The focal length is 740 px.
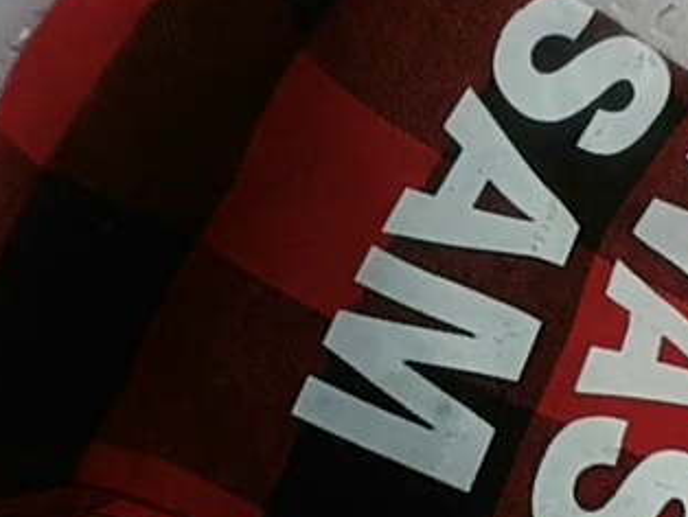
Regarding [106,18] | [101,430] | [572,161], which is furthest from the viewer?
[572,161]

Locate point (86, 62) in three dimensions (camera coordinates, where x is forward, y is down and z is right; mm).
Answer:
(91, -25, -34)

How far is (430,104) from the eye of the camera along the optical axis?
14.2cm

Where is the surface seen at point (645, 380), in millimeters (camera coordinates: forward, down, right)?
(133, 23, 58)

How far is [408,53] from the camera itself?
140 mm

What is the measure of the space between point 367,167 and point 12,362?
0.074 meters

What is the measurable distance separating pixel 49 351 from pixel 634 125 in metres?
0.115

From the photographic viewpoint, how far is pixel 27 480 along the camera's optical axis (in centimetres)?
10.7

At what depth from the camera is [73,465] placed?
119 millimetres

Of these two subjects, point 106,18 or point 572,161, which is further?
point 572,161

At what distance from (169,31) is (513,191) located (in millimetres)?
78

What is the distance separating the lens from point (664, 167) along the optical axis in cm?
14.0

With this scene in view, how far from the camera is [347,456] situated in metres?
0.131

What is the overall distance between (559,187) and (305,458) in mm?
74

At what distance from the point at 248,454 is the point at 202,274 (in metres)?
0.034

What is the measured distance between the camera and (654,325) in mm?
140

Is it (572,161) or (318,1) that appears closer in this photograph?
(318,1)

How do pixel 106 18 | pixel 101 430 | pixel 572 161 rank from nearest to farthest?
pixel 106 18
pixel 101 430
pixel 572 161

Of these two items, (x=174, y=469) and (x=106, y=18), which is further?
(x=174, y=469)

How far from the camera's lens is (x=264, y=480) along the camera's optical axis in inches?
5.19

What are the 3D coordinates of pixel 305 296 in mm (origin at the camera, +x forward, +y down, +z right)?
(136, 7, -7)

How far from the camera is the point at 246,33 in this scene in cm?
10.8

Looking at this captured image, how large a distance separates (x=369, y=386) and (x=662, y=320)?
0.062m
